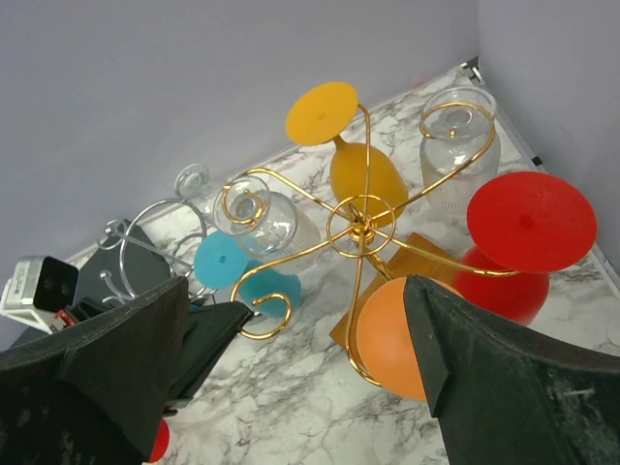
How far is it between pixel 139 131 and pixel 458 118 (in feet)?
1.884

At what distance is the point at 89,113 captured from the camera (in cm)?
61.7

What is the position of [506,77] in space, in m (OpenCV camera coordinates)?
(0.327, -0.268, 0.635)

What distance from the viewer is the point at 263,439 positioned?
1.955ft

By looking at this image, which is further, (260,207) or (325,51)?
(325,51)

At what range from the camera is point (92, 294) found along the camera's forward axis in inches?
30.94

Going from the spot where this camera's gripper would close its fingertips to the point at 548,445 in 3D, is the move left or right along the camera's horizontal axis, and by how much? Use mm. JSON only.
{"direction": "right", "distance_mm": 46}

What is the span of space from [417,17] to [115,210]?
713mm

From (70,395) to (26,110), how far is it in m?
0.683

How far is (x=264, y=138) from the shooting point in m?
0.763

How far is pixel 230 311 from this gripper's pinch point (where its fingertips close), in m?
0.148

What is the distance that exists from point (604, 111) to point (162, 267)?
28.96 inches

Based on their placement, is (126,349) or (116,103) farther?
(116,103)

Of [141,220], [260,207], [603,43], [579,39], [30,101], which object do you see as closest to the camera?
[260,207]

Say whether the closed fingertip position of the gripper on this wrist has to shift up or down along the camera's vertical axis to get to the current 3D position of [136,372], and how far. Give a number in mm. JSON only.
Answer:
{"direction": "down", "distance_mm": 18}

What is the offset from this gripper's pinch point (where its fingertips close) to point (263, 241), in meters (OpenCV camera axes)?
(-0.039, -0.014, 0.189)

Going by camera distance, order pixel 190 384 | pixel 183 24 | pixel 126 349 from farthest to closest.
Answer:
pixel 183 24 → pixel 190 384 → pixel 126 349

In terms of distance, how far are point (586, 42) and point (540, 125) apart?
0.625 feet

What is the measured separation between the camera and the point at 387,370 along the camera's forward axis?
9.30 inches

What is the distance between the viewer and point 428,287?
127mm

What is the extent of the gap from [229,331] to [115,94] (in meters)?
0.506

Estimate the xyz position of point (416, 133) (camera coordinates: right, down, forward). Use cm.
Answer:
(18.9, -18.7, 69.5)

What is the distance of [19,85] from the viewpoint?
54.9cm

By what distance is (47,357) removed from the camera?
7.3cm

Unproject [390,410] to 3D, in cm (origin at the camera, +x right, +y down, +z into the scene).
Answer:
(11.2, 25.2, 54.4)

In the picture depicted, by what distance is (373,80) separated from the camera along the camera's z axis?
27.79 inches

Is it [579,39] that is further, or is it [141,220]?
[141,220]
